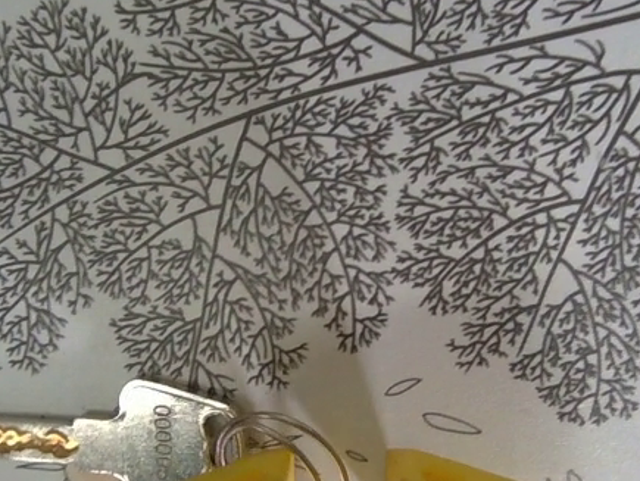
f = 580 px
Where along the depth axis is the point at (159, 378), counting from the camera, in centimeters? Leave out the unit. 10
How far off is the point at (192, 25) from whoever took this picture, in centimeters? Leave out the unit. 9
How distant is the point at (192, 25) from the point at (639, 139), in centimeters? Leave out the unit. 7
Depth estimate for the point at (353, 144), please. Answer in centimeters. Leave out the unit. 9
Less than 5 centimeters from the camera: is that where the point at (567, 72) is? no
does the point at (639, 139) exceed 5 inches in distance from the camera no
